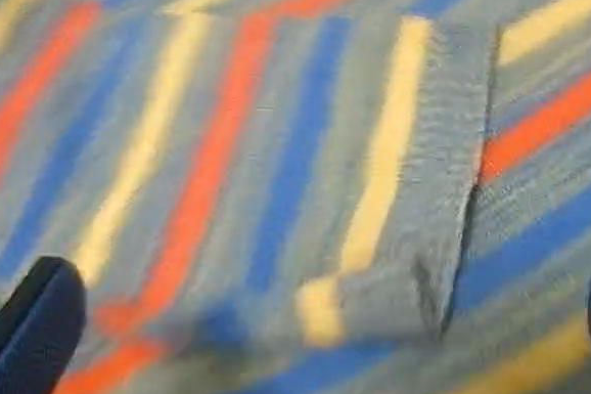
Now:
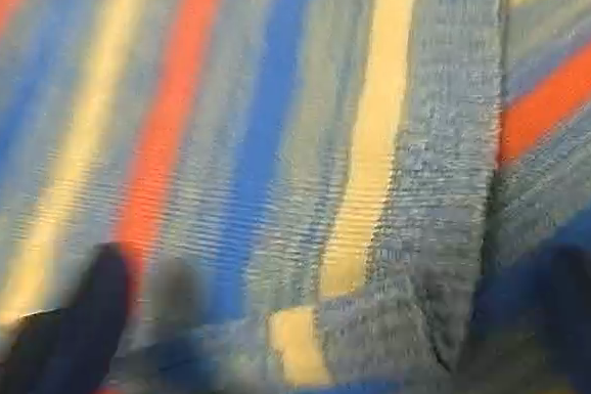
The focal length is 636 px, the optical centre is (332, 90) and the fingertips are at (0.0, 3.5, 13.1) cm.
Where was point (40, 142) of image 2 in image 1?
[106, 147]
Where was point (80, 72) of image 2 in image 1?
[144, 93]
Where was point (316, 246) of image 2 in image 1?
[337, 236]
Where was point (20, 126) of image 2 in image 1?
[89, 132]
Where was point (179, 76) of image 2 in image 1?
[230, 103]
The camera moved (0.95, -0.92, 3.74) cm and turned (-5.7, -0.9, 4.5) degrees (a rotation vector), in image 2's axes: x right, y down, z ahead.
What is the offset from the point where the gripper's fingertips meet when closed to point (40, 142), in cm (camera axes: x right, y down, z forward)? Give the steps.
Match in image 1: (106, 147)
Lens distortion: too large to triangulate
Estimated depth ≈ 14.9 cm
Right of the camera ≈ -7.4 cm
Down from the camera ≈ 1.3 cm
Offset = (right, down, depth) - fingertips = (-7.4, 1.3, 14.9) - (0.0, 3.5, 13.1) = (-7.4, -2.2, 1.8) cm
Would the fingertips close on that exact spot? no
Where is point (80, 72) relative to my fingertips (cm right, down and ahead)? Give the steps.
Match in image 1: (144, 93)
Lens distortion: too large to triangulate
Estimated depth ≈ 15.5 cm
Right of the camera ≈ -6.5 cm
Down from the camera ≈ -0.5 cm
Offset = (right, down, depth) - fingertips = (-6.5, -0.5, 15.5) - (0.0, 3.5, 13.1) = (-6.5, -4.0, 2.4) cm
Would the fingertips close on that exact spot? no
